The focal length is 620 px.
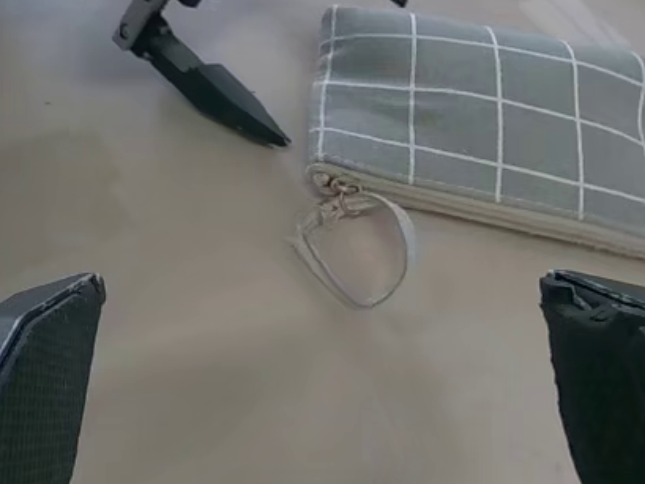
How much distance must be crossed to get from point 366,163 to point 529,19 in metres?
0.198

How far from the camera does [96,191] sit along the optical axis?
0.242m

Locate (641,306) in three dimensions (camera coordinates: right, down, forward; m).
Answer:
(0.041, 0.008, 0.082)

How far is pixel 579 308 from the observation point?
94 mm

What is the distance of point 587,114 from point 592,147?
1.8cm

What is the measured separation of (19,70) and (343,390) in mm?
200

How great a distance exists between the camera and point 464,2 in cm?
39.5

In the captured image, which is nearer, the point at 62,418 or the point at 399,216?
the point at 62,418

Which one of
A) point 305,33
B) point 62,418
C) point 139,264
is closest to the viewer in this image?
point 62,418

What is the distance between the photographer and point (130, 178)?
0.820 feet

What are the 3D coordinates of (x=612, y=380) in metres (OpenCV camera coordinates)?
(0.037, 0.018, 0.082)

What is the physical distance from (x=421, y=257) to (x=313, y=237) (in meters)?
0.048

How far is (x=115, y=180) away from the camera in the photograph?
24.7 centimetres

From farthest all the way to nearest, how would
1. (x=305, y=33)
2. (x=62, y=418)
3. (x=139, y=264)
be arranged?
(x=305, y=33) > (x=139, y=264) > (x=62, y=418)

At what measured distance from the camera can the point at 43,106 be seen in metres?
0.258

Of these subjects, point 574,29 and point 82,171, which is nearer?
point 82,171

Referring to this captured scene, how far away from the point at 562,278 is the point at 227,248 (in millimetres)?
161

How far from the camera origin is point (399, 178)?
283mm

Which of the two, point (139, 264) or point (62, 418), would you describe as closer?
point (62, 418)

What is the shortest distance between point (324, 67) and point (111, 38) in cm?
10.6

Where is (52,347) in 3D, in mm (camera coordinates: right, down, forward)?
(-35, 14, 78)

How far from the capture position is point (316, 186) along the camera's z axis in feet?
0.899

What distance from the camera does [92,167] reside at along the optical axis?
24.8 centimetres
